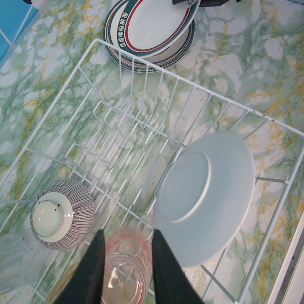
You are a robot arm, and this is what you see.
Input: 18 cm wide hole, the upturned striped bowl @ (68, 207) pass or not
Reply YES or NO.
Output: YES
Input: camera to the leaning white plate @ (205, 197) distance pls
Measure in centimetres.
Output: 18.7 cm
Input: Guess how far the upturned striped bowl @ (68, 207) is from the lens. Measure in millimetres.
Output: 268 mm
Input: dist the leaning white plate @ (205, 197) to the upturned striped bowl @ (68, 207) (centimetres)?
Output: 20.1 cm
